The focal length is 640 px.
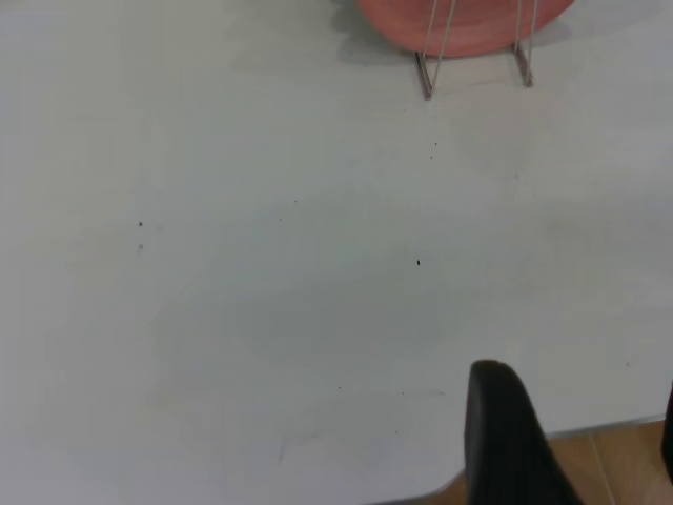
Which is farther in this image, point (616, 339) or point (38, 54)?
point (38, 54)

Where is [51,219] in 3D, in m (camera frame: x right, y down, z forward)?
(-0.228, -0.032, 0.508)

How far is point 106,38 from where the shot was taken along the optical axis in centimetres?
58.5

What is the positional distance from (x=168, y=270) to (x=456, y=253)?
0.215 metres

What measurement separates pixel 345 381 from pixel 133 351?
15.2 centimetres

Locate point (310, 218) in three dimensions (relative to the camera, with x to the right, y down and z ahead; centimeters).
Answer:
(-2.5, -3.2, 49.4)

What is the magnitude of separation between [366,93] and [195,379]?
27.2cm

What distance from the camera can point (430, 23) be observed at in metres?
0.529

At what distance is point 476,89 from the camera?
0.537 m

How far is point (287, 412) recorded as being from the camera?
431 millimetres

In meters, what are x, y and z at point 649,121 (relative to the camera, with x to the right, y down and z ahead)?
(0.241, -0.109, 0.512)

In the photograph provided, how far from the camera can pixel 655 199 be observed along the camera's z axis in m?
0.483

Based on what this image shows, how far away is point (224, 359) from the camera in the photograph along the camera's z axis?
0.450 meters

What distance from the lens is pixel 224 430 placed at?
0.429m

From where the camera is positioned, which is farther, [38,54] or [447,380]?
[38,54]

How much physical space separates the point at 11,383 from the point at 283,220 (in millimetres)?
223

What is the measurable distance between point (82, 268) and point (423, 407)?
271mm

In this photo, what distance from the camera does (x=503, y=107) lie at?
1.732ft

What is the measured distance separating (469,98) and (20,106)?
381 mm

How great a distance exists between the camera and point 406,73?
0.549 m
